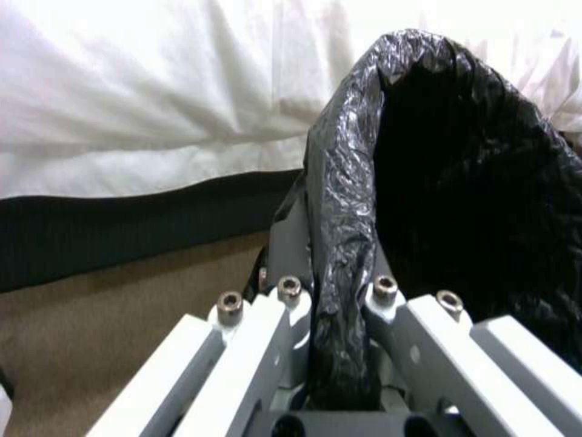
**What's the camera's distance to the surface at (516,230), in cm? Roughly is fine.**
21 cm

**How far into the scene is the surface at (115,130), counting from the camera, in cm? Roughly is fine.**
20 cm

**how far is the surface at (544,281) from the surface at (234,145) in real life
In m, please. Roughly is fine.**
0.25 m

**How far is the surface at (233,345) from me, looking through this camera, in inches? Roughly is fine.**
3 in

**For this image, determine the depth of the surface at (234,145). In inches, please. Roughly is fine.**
10 in

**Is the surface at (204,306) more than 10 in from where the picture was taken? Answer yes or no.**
Yes

